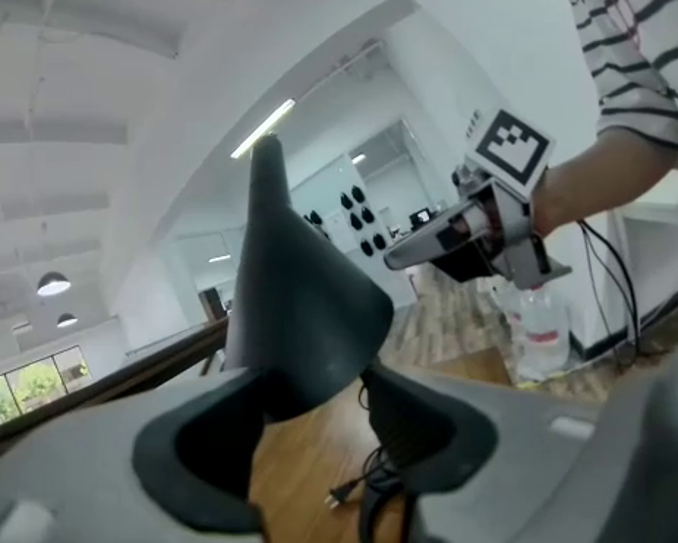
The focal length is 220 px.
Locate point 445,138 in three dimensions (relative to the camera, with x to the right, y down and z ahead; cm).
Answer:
(148.7, -176.6, 261.7)

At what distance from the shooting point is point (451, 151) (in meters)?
2.70

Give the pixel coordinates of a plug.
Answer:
[341, 493]

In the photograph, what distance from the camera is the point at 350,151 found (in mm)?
3307

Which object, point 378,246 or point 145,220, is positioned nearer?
point 145,220

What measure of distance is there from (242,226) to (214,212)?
2.214ft

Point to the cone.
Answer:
(295, 297)

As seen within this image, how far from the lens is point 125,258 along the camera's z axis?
283.8cm

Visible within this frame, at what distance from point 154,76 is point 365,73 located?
3089mm

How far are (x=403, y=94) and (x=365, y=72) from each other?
0.73 metres

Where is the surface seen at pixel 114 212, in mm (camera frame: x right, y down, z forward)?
(-3965, -1018, 2722)

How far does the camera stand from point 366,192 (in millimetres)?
3483

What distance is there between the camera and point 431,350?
7.465 ft

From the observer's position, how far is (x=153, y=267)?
2.73 metres

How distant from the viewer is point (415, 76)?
7.069 feet

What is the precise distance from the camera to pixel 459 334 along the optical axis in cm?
230.5

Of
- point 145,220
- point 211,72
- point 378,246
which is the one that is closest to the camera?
point 211,72

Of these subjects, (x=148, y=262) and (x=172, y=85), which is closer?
(x=172, y=85)

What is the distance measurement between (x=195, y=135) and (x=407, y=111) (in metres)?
2.97
